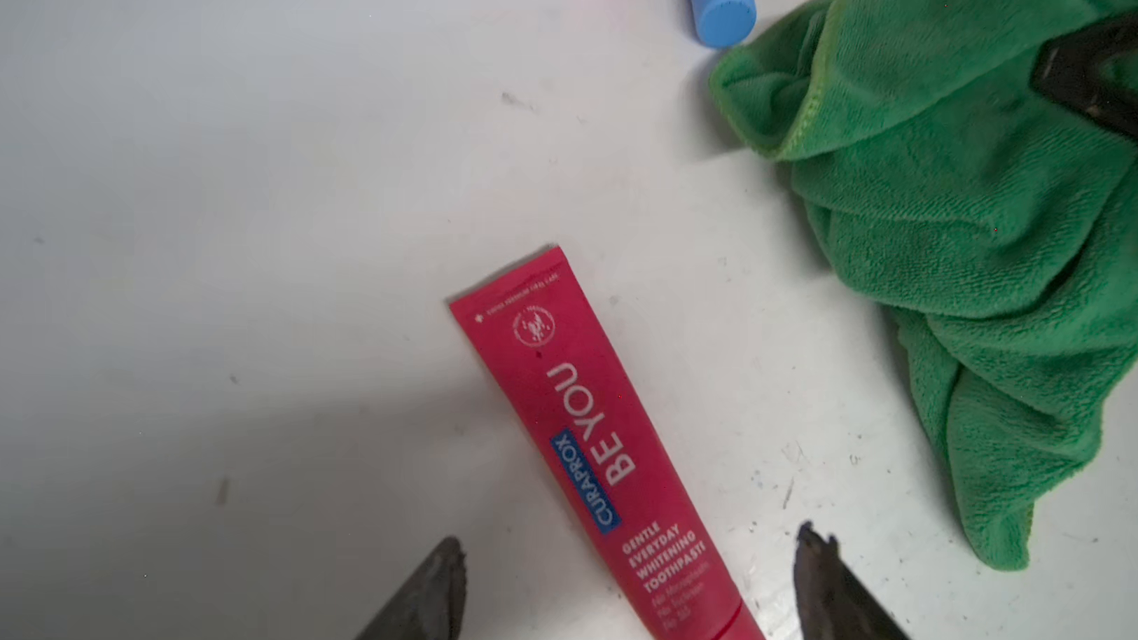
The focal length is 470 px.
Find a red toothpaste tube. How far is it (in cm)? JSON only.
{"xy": [594, 458], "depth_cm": 15.0}
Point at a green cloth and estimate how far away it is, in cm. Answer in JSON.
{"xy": [973, 240], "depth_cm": 14.9}
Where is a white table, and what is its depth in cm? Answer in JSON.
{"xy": [210, 167], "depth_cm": 17.1}
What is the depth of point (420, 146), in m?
0.19
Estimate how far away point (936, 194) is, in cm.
15.2
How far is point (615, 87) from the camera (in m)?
0.21
